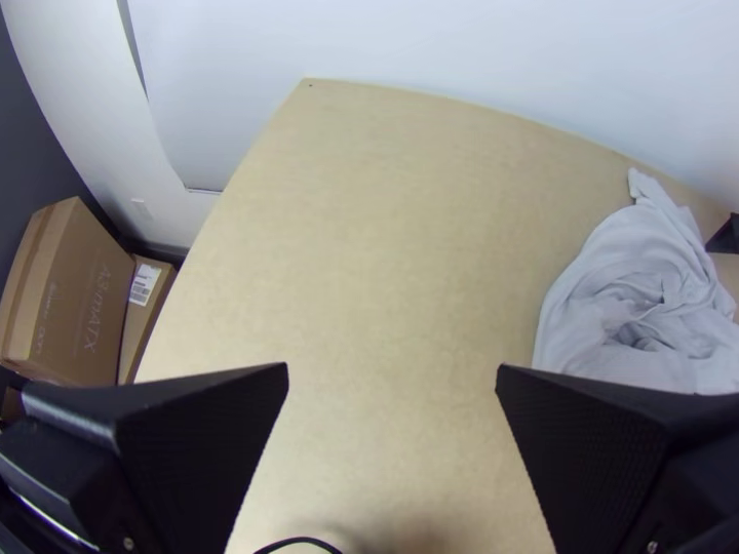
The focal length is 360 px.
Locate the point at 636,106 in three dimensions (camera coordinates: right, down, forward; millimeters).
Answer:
(472, -312, 444)

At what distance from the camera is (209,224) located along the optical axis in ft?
1.293

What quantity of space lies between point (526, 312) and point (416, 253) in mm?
134

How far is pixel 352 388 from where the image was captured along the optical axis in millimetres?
306

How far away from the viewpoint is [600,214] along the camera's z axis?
429mm

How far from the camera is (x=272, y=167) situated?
1.452 ft

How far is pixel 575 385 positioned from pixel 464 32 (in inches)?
22.01

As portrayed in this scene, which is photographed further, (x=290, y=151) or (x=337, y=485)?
(x=290, y=151)

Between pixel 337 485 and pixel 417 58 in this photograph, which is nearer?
pixel 337 485

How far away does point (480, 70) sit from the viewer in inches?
19.37

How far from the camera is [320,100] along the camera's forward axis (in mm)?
525

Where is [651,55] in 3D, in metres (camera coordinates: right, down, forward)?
(0.452, -0.370, 0.352)

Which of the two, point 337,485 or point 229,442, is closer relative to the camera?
point 229,442

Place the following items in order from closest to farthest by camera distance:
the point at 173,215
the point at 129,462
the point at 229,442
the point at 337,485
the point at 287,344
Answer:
the point at 129,462, the point at 229,442, the point at 337,485, the point at 287,344, the point at 173,215

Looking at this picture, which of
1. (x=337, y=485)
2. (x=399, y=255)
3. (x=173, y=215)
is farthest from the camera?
(x=173, y=215)

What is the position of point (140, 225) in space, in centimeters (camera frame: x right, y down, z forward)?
(-90.1, -20.3, 116.8)

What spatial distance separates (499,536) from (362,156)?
1.525 ft

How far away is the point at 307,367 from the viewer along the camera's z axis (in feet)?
1.029

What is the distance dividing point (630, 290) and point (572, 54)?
381 mm

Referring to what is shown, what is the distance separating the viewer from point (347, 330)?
0.334 metres

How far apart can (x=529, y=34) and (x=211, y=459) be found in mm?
607

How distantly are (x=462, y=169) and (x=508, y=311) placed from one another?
21.0 cm

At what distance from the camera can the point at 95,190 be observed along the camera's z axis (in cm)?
100.8
